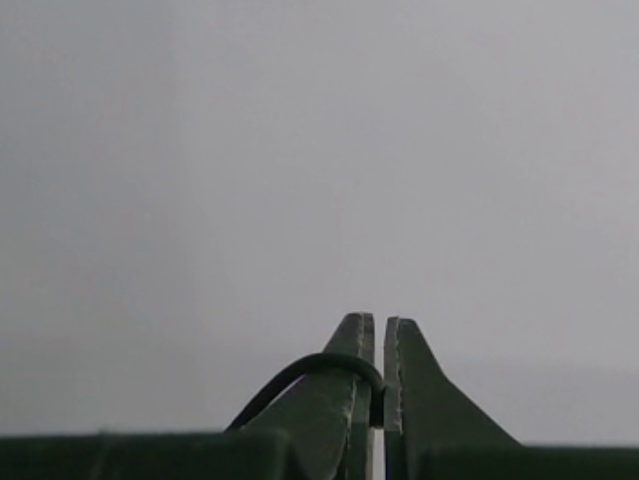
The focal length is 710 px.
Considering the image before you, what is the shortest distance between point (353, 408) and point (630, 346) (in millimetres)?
625

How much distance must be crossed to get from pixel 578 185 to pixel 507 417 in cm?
22.5

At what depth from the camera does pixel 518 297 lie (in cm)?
62.9

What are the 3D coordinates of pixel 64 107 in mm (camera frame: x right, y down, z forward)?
(-197, -103, 573)

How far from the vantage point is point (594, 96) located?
59.2 cm

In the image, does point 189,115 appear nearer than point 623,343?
Yes

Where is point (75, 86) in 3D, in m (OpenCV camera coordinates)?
(-0.189, -0.120, 0.571)

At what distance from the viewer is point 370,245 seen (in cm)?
61.2

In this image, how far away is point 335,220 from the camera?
60.6 cm

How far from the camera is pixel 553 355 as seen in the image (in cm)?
64.1

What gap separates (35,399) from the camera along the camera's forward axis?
0.617 m

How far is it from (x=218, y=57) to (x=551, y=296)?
0.355 meters

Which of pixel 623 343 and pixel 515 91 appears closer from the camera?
pixel 515 91

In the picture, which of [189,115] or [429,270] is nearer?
[189,115]

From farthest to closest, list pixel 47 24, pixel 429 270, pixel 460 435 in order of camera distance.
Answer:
1. pixel 429 270
2. pixel 47 24
3. pixel 460 435

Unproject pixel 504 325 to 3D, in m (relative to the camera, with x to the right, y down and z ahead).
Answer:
(0.169, 0.078, 0.633)

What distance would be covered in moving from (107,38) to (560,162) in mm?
386

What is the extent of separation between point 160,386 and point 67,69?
27.0 centimetres

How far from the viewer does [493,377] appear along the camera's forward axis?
643 millimetres

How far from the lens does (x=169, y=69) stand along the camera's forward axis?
0.573 meters

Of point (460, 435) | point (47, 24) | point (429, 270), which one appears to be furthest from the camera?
point (429, 270)

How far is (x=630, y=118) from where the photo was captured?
59.6 cm

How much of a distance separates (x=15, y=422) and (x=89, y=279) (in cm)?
13.9
